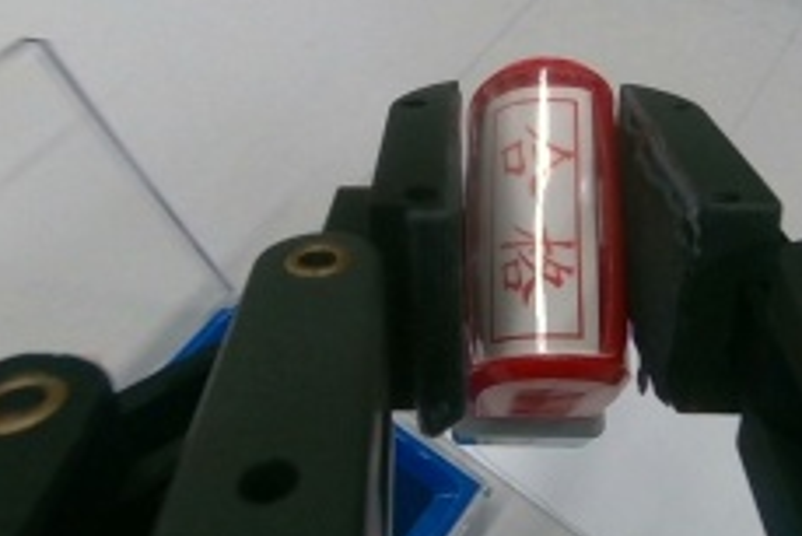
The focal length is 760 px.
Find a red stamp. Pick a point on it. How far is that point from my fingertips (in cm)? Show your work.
Where the fingertips would meet: at (520, 188), depth ≈ 10.8 cm
Red stamp: at (541, 236), depth ≈ 10.2 cm
Ahead = object depth - fingertip depth = 10.2 - 10.8 = -0.6 cm
Right of the fingertips ≈ 0.3 cm
Down from the fingertips ≈ 0.7 cm
Straight-line distance = √(ahead² + right² + down²) = √((-0.6)² + 0.3² + 0.7²) = 1.0 cm
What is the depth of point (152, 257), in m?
0.227
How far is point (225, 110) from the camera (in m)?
0.257
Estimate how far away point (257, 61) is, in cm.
27.0
